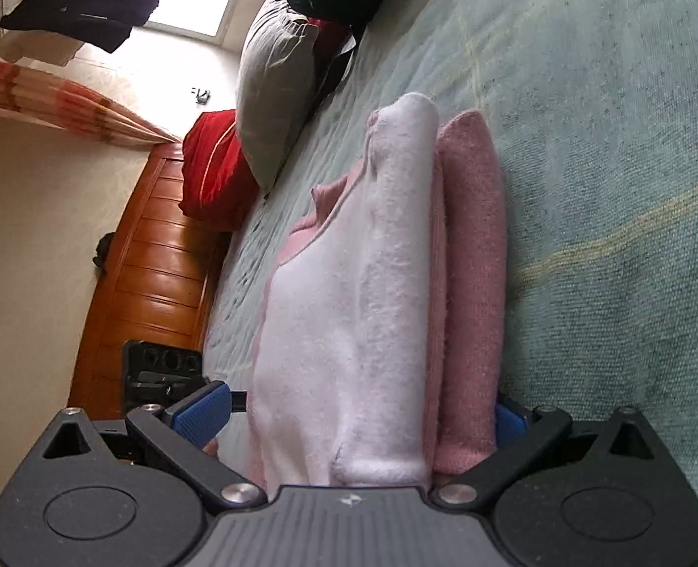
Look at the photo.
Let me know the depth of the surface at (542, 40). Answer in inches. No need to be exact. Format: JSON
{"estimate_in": 6}
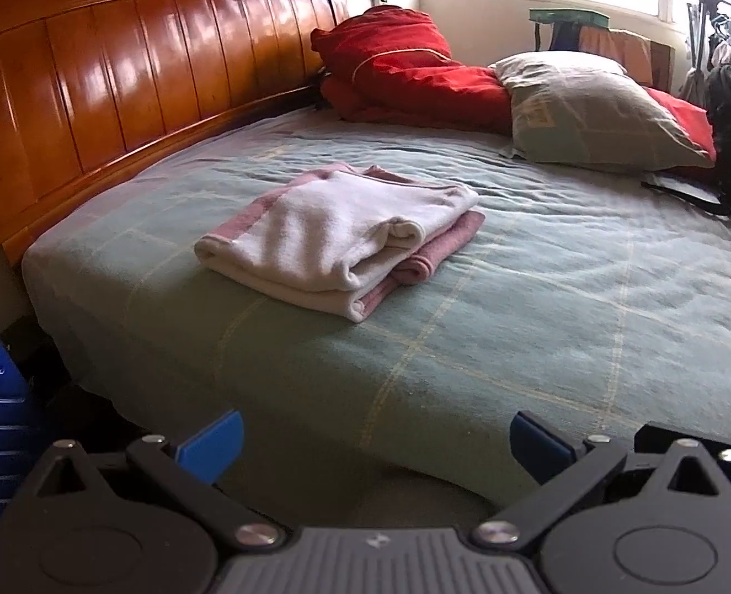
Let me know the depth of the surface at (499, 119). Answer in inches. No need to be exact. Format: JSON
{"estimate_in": 34}
